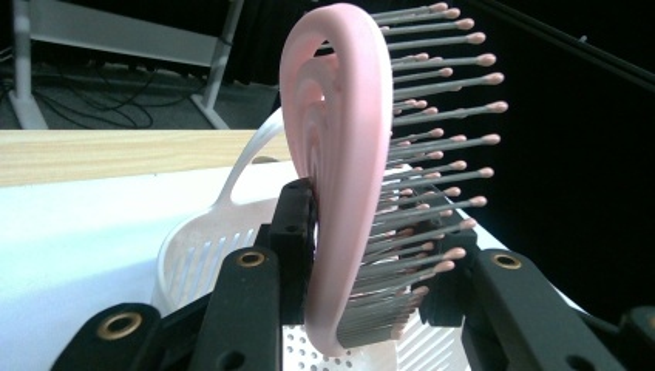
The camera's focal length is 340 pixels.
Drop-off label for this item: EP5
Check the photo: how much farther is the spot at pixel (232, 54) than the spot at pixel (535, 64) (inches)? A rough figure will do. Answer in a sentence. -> The depth offset of the spot at pixel (232, 54) relative to the spot at pixel (535, 64) is 40 in.
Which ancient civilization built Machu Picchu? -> The Inca
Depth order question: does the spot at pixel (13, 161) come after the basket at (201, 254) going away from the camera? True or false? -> True
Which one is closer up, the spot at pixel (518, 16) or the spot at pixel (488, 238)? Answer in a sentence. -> Depth-wise, of the spot at pixel (518, 16) and the spot at pixel (488, 238), the nearer is the spot at pixel (488, 238).
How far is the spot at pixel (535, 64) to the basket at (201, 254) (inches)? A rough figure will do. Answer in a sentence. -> Measured point to point, the spot at pixel (535, 64) and the basket at (201, 254) are 47 in apart.
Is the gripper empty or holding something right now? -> Holding something
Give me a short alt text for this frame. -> Gripper holding a pink hairbrush above a white basket
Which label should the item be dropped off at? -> EP5
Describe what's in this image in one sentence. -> A black gripper holds a pink vented hairbrush over a white plastic basket on a white surface, with a dark background behind.
